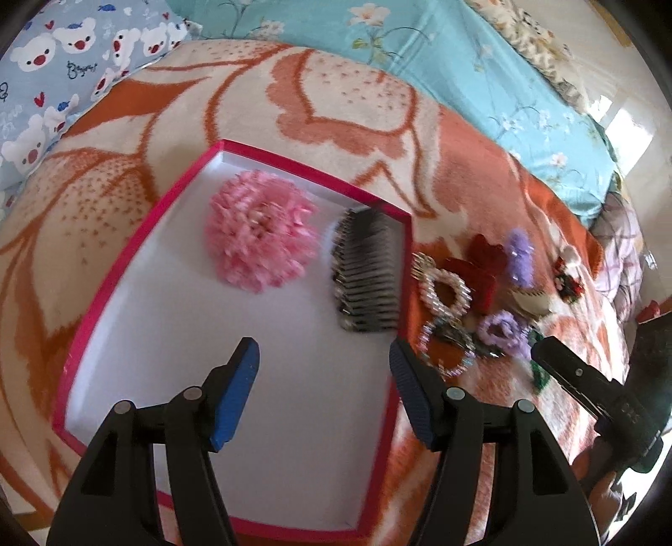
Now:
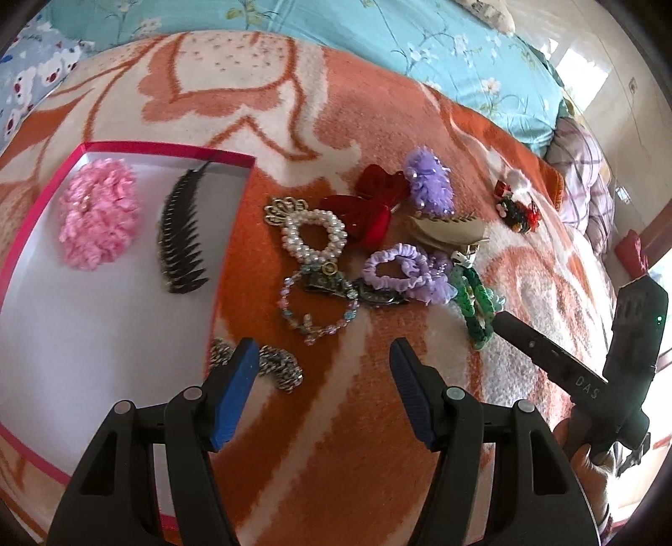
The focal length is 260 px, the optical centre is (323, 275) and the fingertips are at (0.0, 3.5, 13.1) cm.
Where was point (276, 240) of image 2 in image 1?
[417, 292]
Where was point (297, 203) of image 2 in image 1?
[427, 259]
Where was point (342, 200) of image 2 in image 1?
[461, 264]
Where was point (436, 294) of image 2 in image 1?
[522, 352]
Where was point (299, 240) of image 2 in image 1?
[435, 295]
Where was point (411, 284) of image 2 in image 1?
[510, 343]
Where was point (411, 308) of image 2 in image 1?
[502, 360]
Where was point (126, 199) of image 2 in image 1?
[304, 228]
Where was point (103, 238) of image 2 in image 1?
[278, 263]
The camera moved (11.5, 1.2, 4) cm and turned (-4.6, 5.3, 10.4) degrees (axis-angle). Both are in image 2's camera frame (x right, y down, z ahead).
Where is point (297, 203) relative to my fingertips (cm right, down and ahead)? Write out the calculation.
Same point in image 1: (427, 259)
Lens distortion: too large to triangulate
Depth ≈ 25.5 cm
Right of the camera ≈ -2.6 cm
Down from the camera ≈ -7.3 cm
Offset = (right, down, depth) - fingertips = (-2.6, -7.3, 25.5) - (0.0, 3.5, 13.1) = (-2.6, -10.8, 12.4) cm
Would closing now pinch that exact spot? no
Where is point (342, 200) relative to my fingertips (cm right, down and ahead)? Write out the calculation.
Same point in image 1: (461, 264)
Lens distortion: too large to triangulate
Depth ≈ 25.4 cm
Right of the camera ≈ 2.0 cm
Down from the camera ≈ -7.6 cm
Offset = (right, down, depth) - fingertips = (2.0, -7.6, 25.4) - (0.0, 3.5, 13.1) = (2.0, -11.1, 12.3) cm
Would closing now pinch that exact spot? no
